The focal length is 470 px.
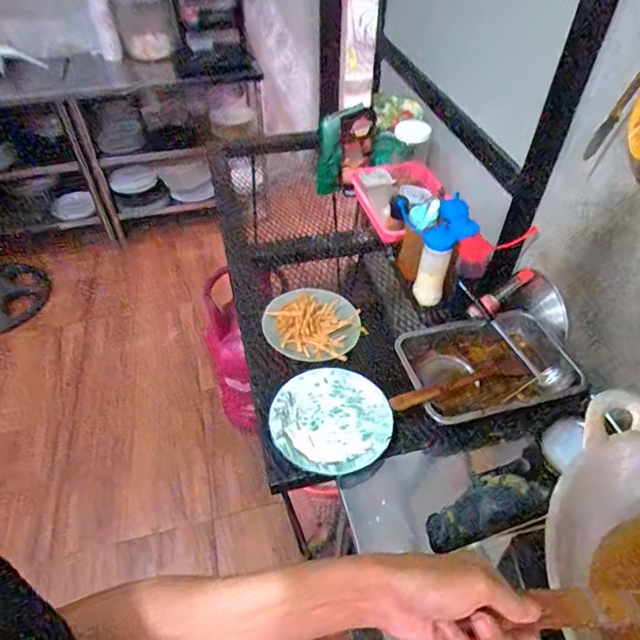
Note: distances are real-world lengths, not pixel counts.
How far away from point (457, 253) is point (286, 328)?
0.399 meters

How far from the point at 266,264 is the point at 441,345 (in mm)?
641

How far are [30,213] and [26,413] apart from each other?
91.7 centimetres

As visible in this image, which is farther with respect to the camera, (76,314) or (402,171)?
(76,314)

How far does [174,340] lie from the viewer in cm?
182.5

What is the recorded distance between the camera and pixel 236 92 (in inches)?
95.18

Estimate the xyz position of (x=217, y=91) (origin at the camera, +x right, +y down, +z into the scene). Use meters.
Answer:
(-0.516, -1.151, 2.361)

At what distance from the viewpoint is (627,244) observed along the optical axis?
76.9cm

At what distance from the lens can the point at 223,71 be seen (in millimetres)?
2210

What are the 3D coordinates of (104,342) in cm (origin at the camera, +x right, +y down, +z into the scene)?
(-99.3, 10.5, 216.3)

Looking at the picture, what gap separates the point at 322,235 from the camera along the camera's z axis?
4.276 feet

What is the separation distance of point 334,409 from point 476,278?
0.442 meters

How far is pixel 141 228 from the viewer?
2.410m

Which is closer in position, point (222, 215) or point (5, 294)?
point (5, 294)

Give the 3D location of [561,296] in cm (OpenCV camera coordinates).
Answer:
(50.5, -4.9, 97.8)

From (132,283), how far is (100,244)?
0.230m

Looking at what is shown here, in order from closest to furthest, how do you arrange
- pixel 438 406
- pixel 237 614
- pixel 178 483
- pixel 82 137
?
pixel 237 614, pixel 438 406, pixel 178 483, pixel 82 137

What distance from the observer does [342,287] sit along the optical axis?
1.217 metres

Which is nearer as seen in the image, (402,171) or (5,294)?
(402,171)

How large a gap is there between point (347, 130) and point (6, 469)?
1.643 metres

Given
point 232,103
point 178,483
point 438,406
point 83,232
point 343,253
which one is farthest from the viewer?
point 232,103

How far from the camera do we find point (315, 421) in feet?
2.824

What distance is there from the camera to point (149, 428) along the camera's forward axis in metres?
1.770
